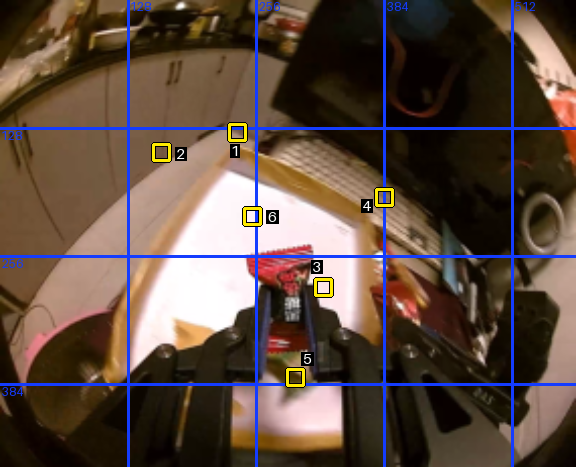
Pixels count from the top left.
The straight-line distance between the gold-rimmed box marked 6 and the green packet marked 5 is 19.2 cm.
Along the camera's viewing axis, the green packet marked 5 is 15.8 cm out.
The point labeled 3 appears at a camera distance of 26.0 cm.
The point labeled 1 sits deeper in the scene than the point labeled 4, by 124.0 cm.
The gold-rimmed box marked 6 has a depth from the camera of 27.6 cm.
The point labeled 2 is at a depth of 104.7 cm.
